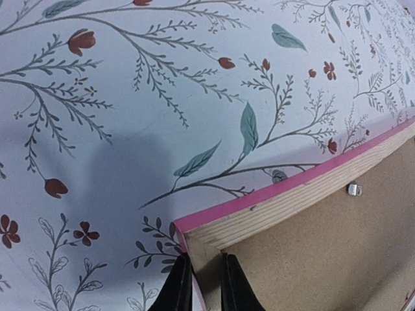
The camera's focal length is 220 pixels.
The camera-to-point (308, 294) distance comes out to 11.9 centimeters.
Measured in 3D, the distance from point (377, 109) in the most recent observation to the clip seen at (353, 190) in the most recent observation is 10.5 centimeters.
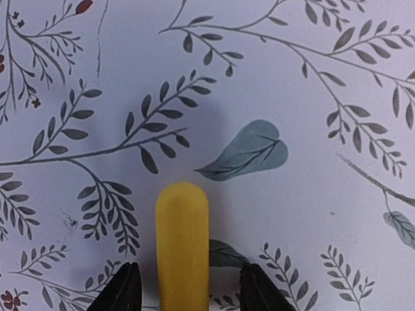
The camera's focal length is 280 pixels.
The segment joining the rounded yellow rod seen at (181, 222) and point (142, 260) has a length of 2.9 centimeters.
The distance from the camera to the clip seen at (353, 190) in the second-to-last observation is 13.1 centimeters.
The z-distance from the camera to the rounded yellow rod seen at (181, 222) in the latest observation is 8.7 centimeters.
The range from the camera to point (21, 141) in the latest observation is 10.0 centimeters.
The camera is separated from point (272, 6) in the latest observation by 9.6 centimeters.
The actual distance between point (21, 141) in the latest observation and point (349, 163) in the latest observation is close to 13.2 centimeters.
